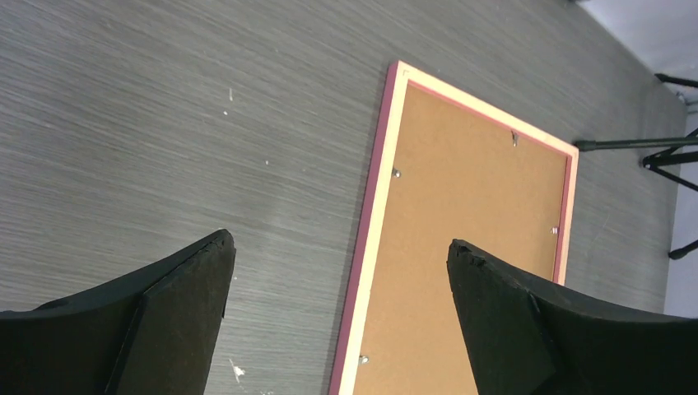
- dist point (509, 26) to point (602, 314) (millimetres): 526
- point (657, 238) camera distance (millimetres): 679
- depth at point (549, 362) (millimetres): 74
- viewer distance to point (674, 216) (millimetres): 712
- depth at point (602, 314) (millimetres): 67
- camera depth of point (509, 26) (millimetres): 490
